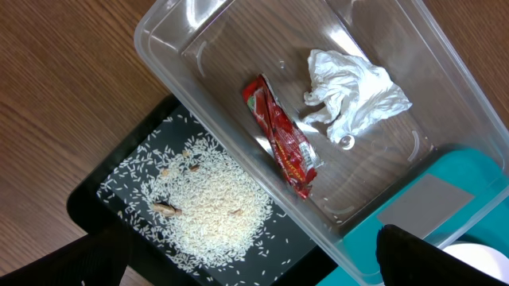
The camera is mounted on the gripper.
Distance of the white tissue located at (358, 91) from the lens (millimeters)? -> About 246 millimeters
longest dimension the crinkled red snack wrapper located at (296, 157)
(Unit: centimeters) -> About 13.2 centimeters
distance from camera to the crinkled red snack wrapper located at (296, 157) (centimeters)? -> About 29.0 centimeters
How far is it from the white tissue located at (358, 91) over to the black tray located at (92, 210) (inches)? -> About 12.5 inches
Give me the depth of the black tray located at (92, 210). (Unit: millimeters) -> About 296 millimeters
